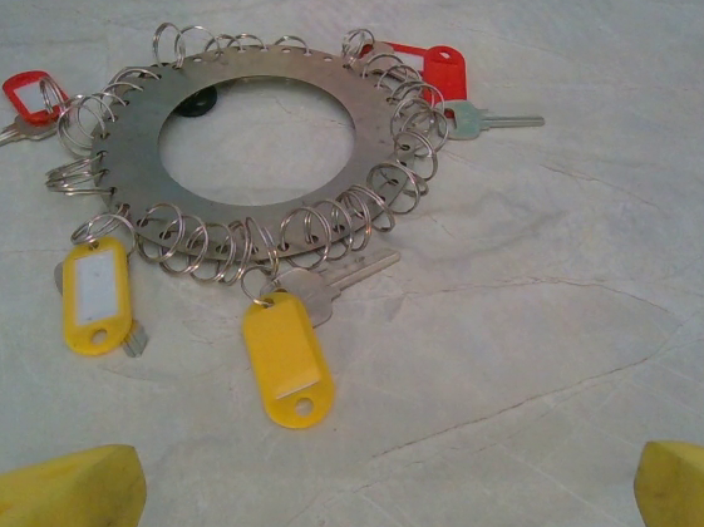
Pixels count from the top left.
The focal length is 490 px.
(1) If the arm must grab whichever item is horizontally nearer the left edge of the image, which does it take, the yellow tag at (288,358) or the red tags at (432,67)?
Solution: the yellow tag
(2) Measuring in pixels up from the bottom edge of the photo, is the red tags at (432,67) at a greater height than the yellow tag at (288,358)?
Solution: yes
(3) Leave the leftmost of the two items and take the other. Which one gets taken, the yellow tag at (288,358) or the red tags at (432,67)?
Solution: the red tags
